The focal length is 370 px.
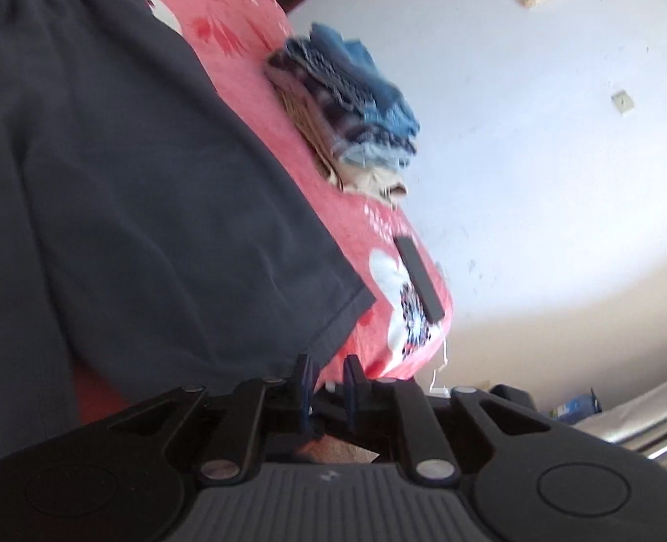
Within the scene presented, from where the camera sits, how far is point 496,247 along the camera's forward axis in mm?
1311

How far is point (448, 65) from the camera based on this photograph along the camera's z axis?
4.270ft

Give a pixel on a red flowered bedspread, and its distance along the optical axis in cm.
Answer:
[237, 31], 51.6 cm

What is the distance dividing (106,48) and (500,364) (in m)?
1.55

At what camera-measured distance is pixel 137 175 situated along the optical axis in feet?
0.69

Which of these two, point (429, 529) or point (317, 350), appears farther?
point (317, 350)

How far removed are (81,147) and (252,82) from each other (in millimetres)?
354

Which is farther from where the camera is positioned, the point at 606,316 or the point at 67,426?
the point at 606,316

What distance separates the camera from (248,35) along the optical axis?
0.54m

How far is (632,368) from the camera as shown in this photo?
1.10 metres

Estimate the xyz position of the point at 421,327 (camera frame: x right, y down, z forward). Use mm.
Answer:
(137, 88, 551)

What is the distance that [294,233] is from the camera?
1.101ft

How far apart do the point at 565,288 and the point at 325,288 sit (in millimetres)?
1259

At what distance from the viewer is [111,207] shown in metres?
0.18

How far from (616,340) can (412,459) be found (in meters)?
1.58

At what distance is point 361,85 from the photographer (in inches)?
17.36

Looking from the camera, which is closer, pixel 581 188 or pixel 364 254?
pixel 364 254

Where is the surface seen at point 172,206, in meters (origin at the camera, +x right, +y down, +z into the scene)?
(-0.110, -0.044, 0.229)
